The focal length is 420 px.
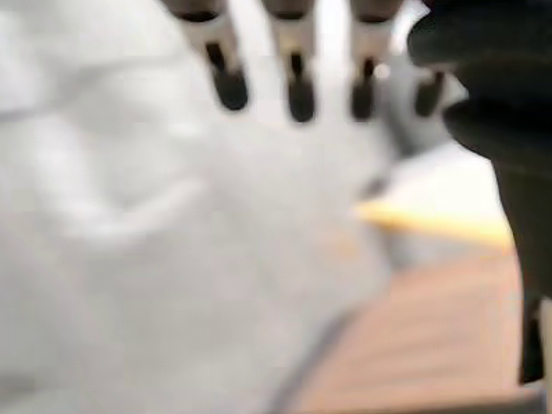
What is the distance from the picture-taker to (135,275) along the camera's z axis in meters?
0.724

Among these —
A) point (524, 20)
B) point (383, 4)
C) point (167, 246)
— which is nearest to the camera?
point (524, 20)

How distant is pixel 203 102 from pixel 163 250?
414mm

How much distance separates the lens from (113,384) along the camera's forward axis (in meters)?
0.632

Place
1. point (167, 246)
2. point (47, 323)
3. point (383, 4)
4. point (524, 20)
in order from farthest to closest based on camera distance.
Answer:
point (167, 246), point (47, 323), point (383, 4), point (524, 20)

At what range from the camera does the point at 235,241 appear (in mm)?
940

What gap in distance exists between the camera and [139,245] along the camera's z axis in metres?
0.750

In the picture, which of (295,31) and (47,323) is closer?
(295,31)

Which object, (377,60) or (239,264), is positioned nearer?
(377,60)

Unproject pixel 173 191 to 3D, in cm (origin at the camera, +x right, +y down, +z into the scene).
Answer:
(-20.0, -3.2, 85.2)

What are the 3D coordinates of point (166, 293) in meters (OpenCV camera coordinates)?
(-0.188, 0.151, 0.755)

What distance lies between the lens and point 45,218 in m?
0.646

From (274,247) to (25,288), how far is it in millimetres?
555

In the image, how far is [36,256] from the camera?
0.619 metres

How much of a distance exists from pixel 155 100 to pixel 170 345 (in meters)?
0.492

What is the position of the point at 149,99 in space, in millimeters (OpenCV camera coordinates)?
(-258, -223, 893)

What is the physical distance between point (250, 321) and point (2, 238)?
472 mm

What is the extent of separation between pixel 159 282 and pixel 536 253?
0.717 metres

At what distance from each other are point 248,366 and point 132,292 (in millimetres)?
280

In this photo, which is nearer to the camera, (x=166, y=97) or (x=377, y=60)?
(x=377, y=60)

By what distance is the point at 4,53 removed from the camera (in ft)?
2.258

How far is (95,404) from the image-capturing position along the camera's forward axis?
60.4cm

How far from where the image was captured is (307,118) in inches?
6.82
